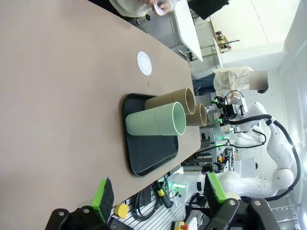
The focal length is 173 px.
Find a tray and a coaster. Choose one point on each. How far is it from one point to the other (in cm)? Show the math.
Tray: pixel (149, 158), depth ≈ 58.1 cm
Coaster: pixel (144, 64), depth ≈ 63.8 cm
Offset in the image plane ≈ 34.6 cm
Depth offset = 63.8 - 58.1 = 5.7 cm
Total distance = sqrt(offset in the image plane^2 + depth offset^2) = sqrt(34.6^2 + 5.7^2) = 35.1 cm
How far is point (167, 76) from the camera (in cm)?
80.2
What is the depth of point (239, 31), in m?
4.196
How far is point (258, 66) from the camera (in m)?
3.743
